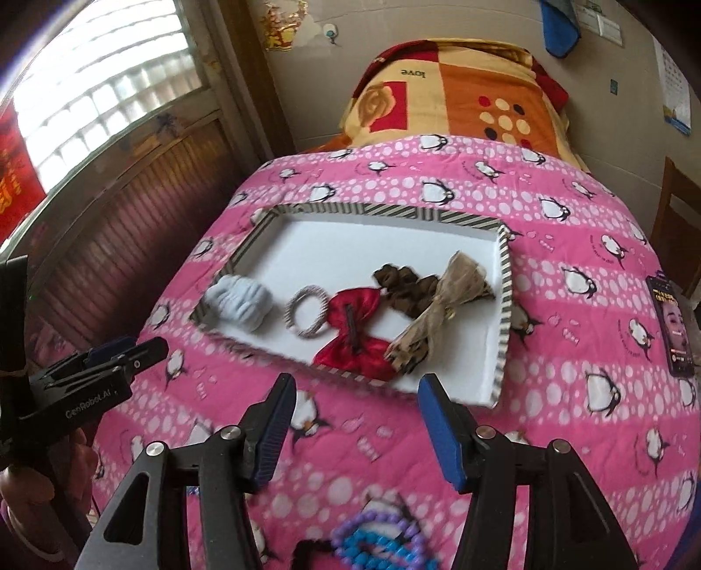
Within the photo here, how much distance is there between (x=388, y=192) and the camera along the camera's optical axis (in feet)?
1.295

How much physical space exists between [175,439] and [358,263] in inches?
11.81

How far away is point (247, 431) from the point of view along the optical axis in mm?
77

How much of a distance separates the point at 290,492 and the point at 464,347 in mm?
203

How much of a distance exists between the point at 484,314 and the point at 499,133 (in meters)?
0.415

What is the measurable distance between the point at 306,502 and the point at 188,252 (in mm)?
596

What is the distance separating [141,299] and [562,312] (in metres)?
0.705

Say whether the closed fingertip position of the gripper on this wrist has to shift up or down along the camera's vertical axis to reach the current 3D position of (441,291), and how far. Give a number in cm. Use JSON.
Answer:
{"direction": "up", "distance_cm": 5.4}

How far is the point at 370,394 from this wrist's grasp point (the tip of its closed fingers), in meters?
0.106

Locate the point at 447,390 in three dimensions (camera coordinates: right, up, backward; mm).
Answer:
(81, -68, -216)

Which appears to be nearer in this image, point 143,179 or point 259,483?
point 259,483

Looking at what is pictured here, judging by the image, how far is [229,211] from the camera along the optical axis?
1.506ft

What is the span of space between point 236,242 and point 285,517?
0.393 meters

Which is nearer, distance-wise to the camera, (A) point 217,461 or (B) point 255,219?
(A) point 217,461

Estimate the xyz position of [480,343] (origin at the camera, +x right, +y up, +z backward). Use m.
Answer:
(0.121, -0.031, -0.233)

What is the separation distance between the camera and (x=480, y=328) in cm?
24.2

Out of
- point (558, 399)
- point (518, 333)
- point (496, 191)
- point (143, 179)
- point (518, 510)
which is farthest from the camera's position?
point (143, 179)

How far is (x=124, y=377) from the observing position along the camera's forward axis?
11.3 centimetres

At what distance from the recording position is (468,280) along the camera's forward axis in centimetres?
23.8

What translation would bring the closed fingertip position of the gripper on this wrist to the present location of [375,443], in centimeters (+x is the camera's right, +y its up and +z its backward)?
(1.7, -7.2, -7.3)

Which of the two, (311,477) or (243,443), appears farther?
(311,477)

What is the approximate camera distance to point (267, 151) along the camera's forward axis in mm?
706

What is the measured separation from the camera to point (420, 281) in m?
0.269

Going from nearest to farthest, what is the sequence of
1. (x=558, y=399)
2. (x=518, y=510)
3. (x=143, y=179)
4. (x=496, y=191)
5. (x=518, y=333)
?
(x=518, y=510), (x=558, y=399), (x=518, y=333), (x=496, y=191), (x=143, y=179)

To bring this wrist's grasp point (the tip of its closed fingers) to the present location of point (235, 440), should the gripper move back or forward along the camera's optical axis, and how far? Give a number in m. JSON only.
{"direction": "back", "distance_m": 0.059}

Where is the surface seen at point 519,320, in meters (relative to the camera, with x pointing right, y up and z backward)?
(0.171, -0.010, -0.240)

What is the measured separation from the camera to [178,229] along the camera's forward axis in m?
0.513
